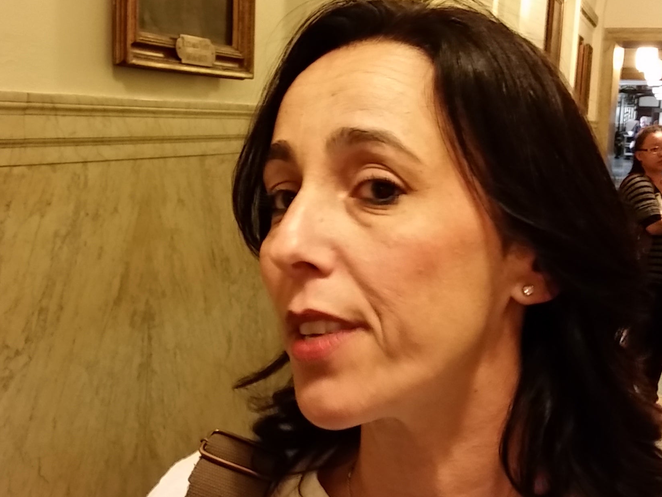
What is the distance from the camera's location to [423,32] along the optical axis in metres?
1.11

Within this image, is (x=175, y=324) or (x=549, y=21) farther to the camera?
(x=549, y=21)

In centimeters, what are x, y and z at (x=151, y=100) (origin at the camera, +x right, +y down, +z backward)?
(-50, -41, -252)

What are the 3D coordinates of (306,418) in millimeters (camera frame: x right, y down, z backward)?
(-31, 215, -1161)

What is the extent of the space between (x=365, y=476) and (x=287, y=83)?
0.53m

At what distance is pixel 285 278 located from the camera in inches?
40.6

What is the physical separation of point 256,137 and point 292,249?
0.35 metres

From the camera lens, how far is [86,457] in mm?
2333

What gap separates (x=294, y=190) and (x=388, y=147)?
0.54ft

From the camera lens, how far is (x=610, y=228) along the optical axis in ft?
3.76

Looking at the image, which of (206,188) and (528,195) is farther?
(206,188)

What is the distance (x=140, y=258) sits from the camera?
8.27ft

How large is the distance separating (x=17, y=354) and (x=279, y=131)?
3.91 ft

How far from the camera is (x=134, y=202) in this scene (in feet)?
8.10

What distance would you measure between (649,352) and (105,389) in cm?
147

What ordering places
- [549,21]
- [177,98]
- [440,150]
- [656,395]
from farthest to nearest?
1. [549,21]
2. [177,98]
3. [656,395]
4. [440,150]

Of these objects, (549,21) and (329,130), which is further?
(549,21)

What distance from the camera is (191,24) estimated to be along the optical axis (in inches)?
106

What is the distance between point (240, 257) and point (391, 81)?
2.18m

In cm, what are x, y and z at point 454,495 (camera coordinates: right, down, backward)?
(15, 30, -112)

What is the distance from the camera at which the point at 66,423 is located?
7.33 feet

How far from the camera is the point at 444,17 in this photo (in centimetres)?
113

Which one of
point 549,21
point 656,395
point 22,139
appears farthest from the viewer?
point 549,21
